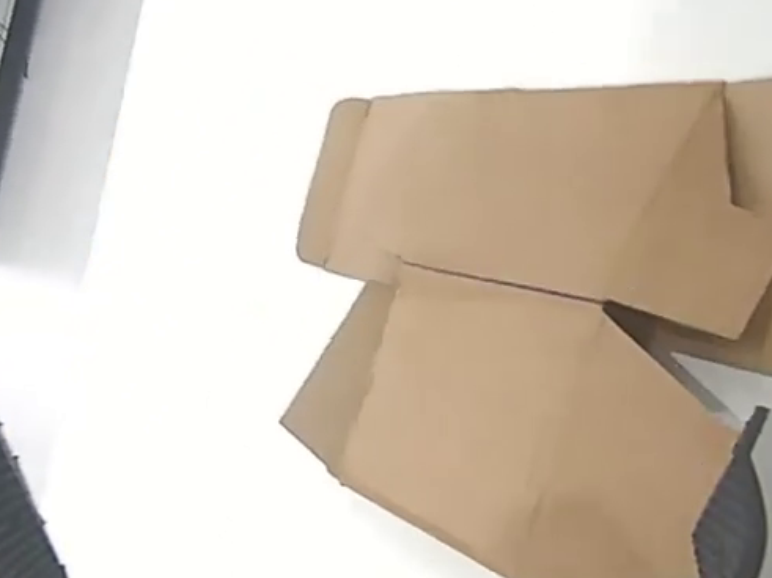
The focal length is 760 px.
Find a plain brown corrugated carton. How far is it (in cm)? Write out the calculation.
Pixel: (505, 418)
Edges: (459, 551), (599, 305)
Size in the image = √((599 − 459)² + (551 − 305)²) = 283 px
Physical size ≈ 8.0 cm
Distance = focal length × physical size ÷ size in the image = 760 × 8.0 ÷ 283 = 21.5 cm
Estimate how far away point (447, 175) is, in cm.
27.3
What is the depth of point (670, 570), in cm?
17.8
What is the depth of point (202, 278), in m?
0.427
